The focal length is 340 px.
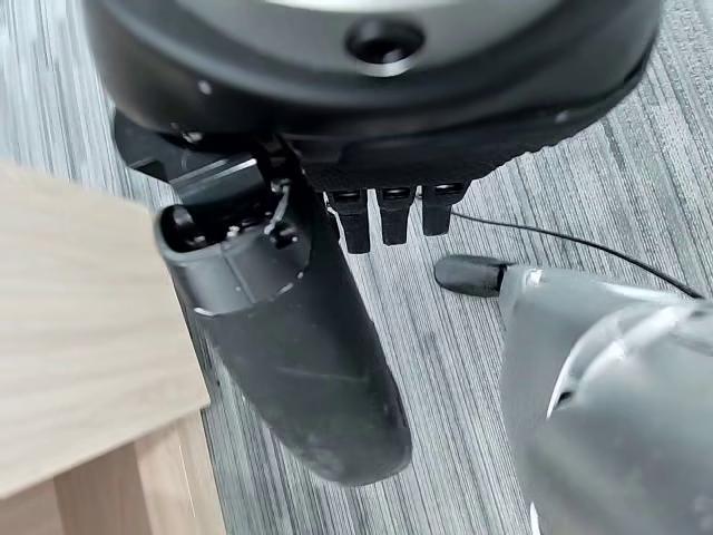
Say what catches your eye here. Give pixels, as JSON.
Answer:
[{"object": "wooden panel", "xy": [79, 333]}]

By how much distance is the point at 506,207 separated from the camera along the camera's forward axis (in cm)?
55.6

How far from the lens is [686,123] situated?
0.501m

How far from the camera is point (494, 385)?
55.9 cm

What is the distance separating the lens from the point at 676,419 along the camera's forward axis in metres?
0.112

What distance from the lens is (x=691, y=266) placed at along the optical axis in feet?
1.621

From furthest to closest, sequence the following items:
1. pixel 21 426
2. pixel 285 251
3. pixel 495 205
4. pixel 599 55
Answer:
pixel 495 205, pixel 21 426, pixel 285 251, pixel 599 55

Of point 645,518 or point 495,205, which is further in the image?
point 495,205

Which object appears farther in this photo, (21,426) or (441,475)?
(441,475)

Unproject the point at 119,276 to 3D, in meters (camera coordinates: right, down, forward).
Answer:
(-0.400, -0.004, 0.565)

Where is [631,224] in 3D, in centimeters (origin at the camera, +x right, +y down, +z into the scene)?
(42.4, -8.4, 51.4)

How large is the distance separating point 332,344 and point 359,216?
68 millimetres

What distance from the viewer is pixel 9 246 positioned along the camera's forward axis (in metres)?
0.424

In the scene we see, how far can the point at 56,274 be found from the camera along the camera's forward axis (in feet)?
1.544

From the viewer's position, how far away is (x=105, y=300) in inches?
20.95

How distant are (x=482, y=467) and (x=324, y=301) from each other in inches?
24.93

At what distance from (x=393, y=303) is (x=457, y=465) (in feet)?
0.980

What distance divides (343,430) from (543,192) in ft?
1.916
